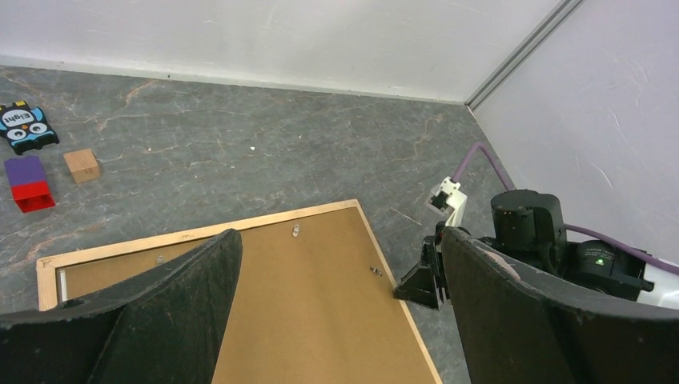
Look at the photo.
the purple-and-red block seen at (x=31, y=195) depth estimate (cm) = 39.8
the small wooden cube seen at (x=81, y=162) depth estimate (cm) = 44.3
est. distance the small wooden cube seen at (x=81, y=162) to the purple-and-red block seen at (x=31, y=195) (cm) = 6.6
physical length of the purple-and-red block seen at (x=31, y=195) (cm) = 6.5
